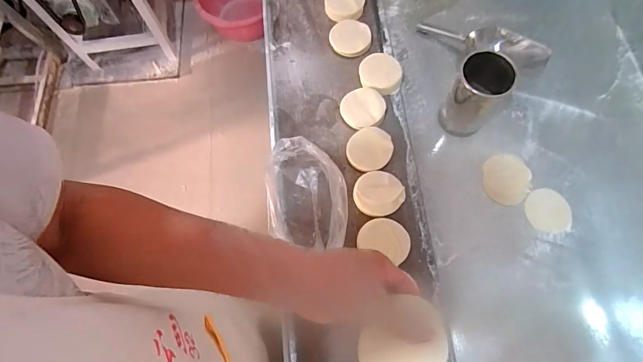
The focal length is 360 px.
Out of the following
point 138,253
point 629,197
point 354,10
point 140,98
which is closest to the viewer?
point 138,253

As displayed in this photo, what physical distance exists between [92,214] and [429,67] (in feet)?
2.364

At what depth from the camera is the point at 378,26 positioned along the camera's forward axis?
2.805 ft

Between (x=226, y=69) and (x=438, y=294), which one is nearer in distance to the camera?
(x=438, y=294)

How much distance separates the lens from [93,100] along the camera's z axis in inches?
70.25

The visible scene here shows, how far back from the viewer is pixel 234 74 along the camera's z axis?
1.895 meters

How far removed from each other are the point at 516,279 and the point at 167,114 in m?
1.650

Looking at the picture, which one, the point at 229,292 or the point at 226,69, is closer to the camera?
the point at 229,292

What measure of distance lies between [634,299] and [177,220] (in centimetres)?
76.6

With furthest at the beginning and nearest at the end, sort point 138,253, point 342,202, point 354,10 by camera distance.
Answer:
point 354,10 → point 342,202 → point 138,253

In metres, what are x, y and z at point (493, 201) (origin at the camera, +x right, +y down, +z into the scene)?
(0.331, 0.040, 0.702)

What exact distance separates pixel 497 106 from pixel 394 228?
1.174ft

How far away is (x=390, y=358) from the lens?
35.1 centimetres

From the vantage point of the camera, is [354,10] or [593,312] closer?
[593,312]

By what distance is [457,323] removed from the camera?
24.48 inches

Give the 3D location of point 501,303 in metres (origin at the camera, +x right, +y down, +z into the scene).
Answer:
(0.314, 0.214, 0.637)

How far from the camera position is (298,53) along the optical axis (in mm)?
819

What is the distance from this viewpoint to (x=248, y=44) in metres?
1.916

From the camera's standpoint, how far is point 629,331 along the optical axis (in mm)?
619

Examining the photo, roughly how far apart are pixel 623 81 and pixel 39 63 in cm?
230.4

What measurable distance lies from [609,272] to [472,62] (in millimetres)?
450

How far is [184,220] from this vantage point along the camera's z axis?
36.3 centimetres

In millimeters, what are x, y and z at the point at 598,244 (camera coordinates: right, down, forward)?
(513, 118, 676)
